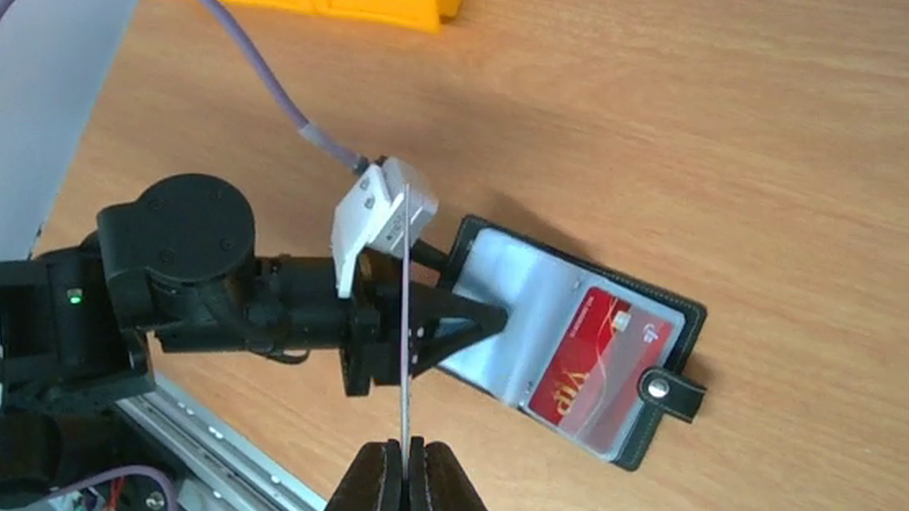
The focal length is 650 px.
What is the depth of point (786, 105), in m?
0.37
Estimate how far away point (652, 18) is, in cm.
41.6
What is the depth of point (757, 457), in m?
0.34
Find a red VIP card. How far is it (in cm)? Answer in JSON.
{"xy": [615, 339], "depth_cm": 38.4}
